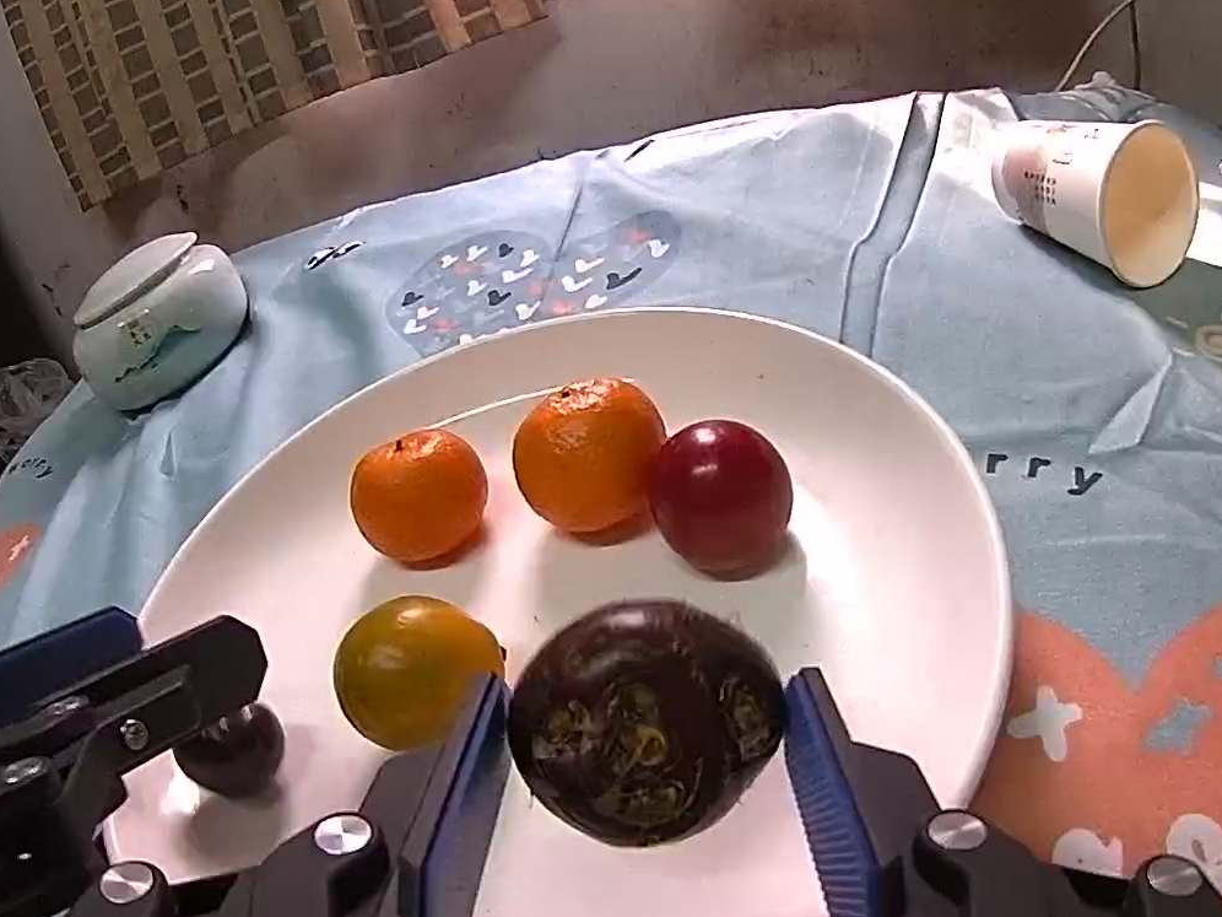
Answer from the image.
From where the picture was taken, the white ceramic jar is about 40.5 centimetres away.
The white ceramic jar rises 7.7 centimetres from the table.
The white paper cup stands 5.7 centimetres high.
